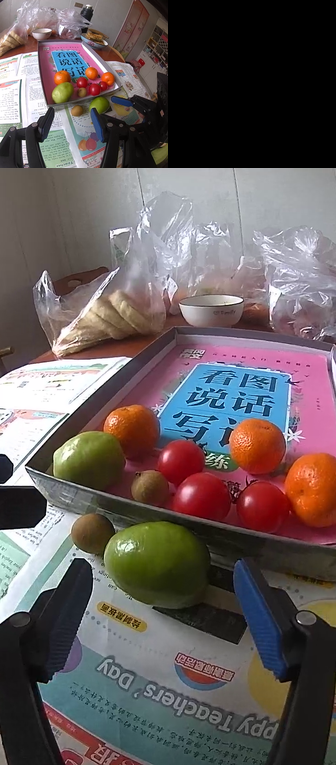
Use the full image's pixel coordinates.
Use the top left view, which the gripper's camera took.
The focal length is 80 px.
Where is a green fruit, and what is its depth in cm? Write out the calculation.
Pixel: (62, 92)
Edges: (51, 95), (73, 90)
Size in the image = sqrt((73 - 51)^2 + (95 - 90)^2) = 23 px
Physical size: about 4.5 cm
Distance from the camera = focal length * physical size / size in the image = 80 * 4.5 / 23 = 15.7 cm
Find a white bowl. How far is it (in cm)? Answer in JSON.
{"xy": [41, 34], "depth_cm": 30.8}
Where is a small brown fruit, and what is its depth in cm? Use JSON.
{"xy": [76, 110], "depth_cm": 16.0}
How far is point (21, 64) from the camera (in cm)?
23.2
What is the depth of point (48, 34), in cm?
33.1
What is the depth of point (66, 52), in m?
0.308
